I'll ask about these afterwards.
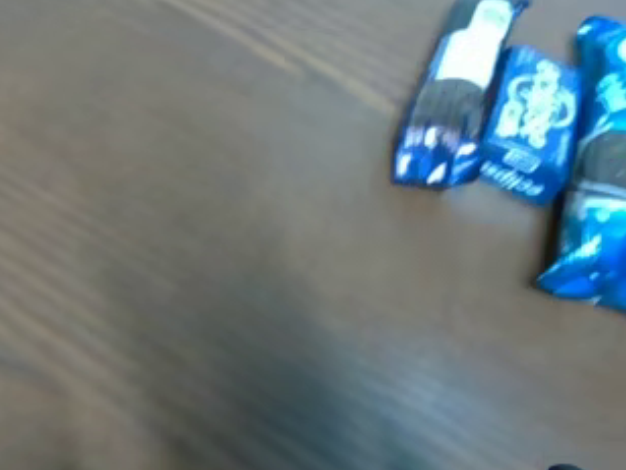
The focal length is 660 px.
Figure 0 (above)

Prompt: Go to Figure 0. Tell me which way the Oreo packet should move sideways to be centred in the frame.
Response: Left

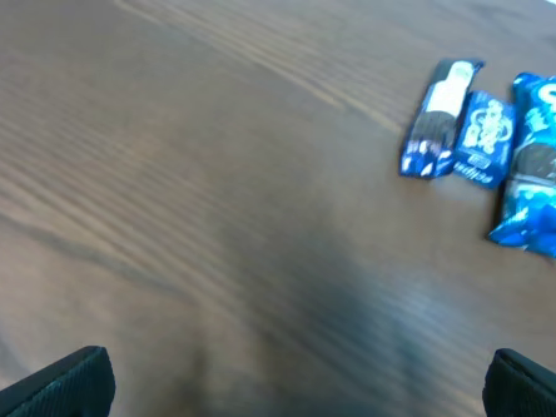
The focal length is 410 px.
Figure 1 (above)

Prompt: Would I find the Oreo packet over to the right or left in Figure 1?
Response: Right

